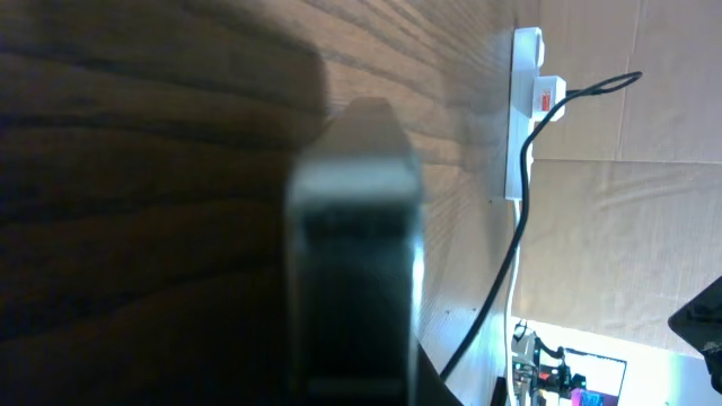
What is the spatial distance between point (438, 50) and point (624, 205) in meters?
0.782

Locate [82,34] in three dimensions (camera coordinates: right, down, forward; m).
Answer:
(-0.039, -0.023, 0.050)

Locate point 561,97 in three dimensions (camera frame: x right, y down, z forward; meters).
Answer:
(0.221, -0.119, 0.408)

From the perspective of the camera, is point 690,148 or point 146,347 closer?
point 146,347

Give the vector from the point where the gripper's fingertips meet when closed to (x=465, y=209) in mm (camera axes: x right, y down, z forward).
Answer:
(76, -30, 177)

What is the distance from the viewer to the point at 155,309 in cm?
6.2

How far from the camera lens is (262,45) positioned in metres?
0.079

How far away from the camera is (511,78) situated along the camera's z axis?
0.432 m

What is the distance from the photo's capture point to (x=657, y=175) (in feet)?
2.399

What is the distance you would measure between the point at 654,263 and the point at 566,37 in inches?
20.04

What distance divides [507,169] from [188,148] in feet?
1.478

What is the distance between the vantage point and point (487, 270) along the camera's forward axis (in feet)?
1.284

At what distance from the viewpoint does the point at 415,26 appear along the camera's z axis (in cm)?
15.7

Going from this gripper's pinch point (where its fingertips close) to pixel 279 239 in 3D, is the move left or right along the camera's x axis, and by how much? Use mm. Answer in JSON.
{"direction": "left", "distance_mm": 20}

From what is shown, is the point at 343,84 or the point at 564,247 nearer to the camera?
the point at 343,84

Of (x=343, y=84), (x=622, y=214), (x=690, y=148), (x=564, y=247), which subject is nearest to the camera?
(x=343, y=84)

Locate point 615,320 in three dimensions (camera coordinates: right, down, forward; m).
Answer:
(0.576, 0.268, 0.830)

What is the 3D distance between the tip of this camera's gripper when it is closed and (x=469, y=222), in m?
0.212

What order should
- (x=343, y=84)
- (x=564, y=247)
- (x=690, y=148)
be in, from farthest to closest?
(x=564, y=247)
(x=690, y=148)
(x=343, y=84)

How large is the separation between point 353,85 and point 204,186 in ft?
0.209

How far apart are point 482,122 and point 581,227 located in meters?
0.663

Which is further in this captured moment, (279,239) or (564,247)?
(564,247)

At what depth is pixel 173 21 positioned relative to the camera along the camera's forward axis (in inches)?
2.40

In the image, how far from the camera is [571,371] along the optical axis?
7.334 ft

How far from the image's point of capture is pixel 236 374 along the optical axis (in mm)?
64

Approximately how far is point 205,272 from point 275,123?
0.036 m

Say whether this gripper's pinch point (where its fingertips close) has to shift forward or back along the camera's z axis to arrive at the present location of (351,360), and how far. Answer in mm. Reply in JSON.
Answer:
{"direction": "back", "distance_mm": 43}
